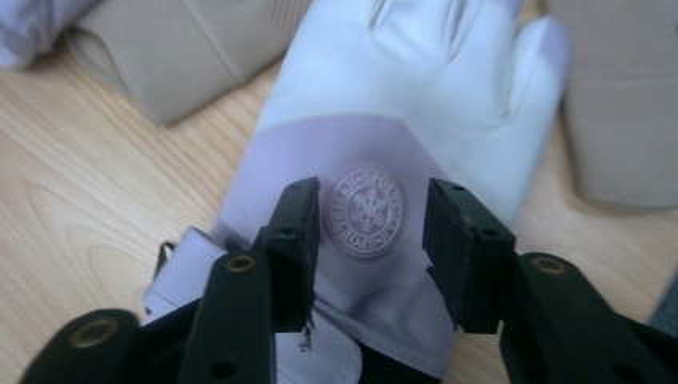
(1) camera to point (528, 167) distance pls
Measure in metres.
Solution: 0.110
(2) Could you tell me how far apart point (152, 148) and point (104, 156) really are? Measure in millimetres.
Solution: 24
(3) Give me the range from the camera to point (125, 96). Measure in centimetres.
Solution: 17.1
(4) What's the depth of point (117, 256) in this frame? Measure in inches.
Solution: 6.0
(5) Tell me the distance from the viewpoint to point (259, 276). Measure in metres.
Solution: 0.064
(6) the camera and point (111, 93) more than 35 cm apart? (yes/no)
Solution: no
